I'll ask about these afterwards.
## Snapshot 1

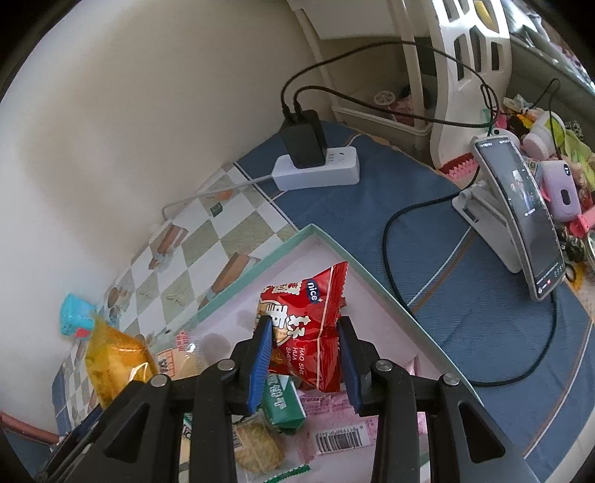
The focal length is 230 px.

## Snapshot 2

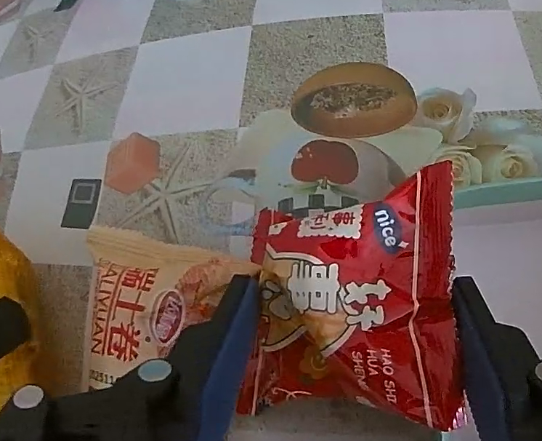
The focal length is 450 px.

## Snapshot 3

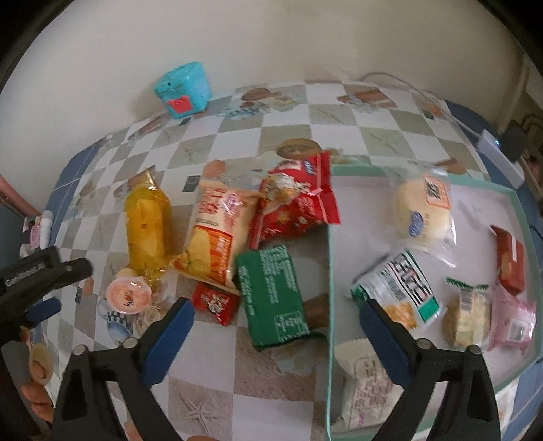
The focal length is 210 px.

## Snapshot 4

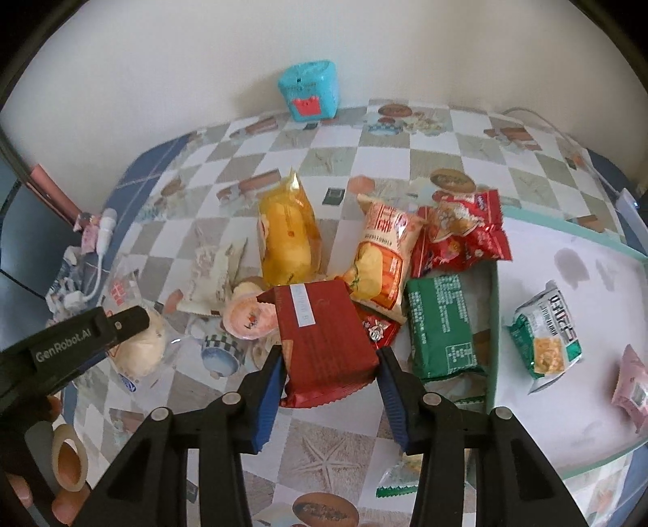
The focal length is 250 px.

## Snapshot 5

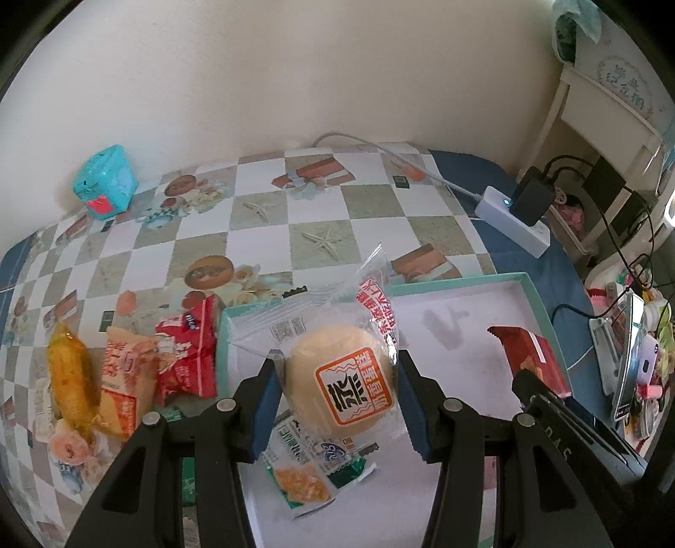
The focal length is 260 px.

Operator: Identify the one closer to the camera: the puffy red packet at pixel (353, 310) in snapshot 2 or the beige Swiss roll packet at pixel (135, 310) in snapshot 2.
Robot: The puffy red packet at pixel (353, 310) in snapshot 2 and the beige Swiss roll packet at pixel (135, 310) in snapshot 2 differ in depth, and the closer of them is the puffy red packet.
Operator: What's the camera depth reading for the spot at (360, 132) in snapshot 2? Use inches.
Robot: The range from the camera to the spot at (360, 132) in snapshot 2 is 6.9 inches.
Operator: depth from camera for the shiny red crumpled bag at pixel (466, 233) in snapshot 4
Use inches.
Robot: Along the camera's viewing axis, the shiny red crumpled bag at pixel (466, 233) in snapshot 4 is 6.2 inches out.
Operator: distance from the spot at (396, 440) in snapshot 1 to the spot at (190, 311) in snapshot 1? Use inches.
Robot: Measured point to point, the spot at (396, 440) in snapshot 1 and the spot at (190, 311) in snapshot 1 are 10.9 inches apart.
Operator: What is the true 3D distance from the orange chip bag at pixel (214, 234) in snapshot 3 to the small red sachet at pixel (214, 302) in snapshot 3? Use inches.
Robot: The estimated distance from the small red sachet at pixel (214, 302) in snapshot 3 to the orange chip bag at pixel (214, 234) in snapshot 3 is 2.1 inches.
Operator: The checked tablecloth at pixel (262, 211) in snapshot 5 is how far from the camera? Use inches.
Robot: The camera sees the checked tablecloth at pixel (262, 211) in snapshot 5 at a depth of 10.7 inches.
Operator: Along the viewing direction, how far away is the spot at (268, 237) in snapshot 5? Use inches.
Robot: The camera is separated from the spot at (268, 237) in snapshot 5 by 10.0 inches.
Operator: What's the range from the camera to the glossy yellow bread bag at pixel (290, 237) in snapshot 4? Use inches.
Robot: In camera coordinates, the glossy yellow bread bag at pixel (290, 237) in snapshot 4 has a depth of 7.3 inches.
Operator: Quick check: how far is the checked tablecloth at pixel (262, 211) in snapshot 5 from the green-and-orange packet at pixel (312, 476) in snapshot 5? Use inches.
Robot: The estimated distance from the green-and-orange packet at pixel (312, 476) in snapshot 5 to the checked tablecloth at pixel (262, 211) in snapshot 5 is 10.1 inches.
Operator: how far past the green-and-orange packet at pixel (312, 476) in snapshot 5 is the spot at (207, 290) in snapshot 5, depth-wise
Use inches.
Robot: How much farther the spot at (207, 290) in snapshot 5 is than the green-and-orange packet at pixel (312, 476) in snapshot 5 from the camera: 3.7 inches.
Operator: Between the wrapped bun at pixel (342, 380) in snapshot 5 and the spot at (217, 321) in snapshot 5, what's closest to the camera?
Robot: Between the wrapped bun at pixel (342, 380) in snapshot 5 and the spot at (217, 321) in snapshot 5, the one that comes first in depth is the wrapped bun at pixel (342, 380) in snapshot 5.
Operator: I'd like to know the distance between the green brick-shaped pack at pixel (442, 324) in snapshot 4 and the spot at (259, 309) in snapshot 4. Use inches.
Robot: A straight line from the green brick-shaped pack at pixel (442, 324) in snapshot 4 to the spot at (259, 309) in snapshot 4 would be 5.3 inches long.
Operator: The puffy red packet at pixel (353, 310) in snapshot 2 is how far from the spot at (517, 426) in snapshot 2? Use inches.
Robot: The Euclidean distance from the spot at (517, 426) in snapshot 2 to the puffy red packet at pixel (353, 310) in snapshot 2 measures 2.0 inches.
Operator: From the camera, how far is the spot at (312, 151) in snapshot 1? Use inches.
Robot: By my estimate, the spot at (312, 151) in snapshot 1 is 9.7 inches from the camera.
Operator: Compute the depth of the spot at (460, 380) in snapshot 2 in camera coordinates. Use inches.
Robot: The range from the camera to the spot at (460, 380) in snapshot 2 is 3.7 inches.
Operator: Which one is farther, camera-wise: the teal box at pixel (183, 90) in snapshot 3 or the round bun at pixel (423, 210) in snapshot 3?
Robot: Between the teal box at pixel (183, 90) in snapshot 3 and the round bun at pixel (423, 210) in snapshot 3, the one lying at greater depth is the teal box.
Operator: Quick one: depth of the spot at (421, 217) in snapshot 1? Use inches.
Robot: The spot at (421, 217) in snapshot 1 appears at a camera distance of 8.7 inches.
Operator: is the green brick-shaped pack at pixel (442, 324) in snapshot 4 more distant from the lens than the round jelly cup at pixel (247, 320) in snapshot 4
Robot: no
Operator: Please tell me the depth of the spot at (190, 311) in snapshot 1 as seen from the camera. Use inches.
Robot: The scene depth at the spot at (190, 311) in snapshot 1 is 10.3 inches.
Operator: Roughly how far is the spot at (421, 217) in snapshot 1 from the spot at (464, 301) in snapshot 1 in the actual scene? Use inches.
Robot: The distance from the spot at (421, 217) in snapshot 1 to the spot at (464, 301) in snapshot 1 is 4.0 inches.
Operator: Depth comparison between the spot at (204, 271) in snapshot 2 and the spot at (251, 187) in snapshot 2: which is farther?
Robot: Of the pair the spot at (204, 271) in snapshot 2 and the spot at (251, 187) in snapshot 2, the one farther out is the spot at (251, 187) in snapshot 2.
